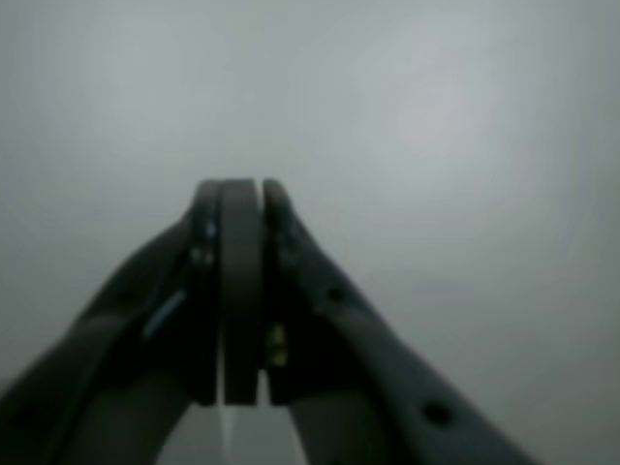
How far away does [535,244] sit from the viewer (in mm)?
157

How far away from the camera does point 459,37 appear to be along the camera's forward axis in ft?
0.531

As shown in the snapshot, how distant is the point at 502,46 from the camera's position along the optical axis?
162 mm

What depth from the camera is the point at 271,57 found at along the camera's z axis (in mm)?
159

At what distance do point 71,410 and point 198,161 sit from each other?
106 millimetres

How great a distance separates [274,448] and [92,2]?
0.147m

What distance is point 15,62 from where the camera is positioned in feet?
0.511

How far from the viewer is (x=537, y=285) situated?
0.156 m

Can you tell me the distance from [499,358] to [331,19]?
0.109 meters

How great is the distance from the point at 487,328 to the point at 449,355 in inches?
0.50

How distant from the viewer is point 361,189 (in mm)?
158

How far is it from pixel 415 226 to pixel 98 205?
94 mm

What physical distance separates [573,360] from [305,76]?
110mm

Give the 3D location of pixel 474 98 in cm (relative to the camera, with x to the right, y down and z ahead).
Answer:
(4.6, -3.9, 16.1)

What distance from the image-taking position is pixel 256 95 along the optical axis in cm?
15.8

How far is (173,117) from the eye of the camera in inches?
6.15

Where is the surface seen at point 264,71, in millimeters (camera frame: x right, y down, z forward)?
(-14, -48, 159)

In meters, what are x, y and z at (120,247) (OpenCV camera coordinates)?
(-0.058, 0.005, 0.154)
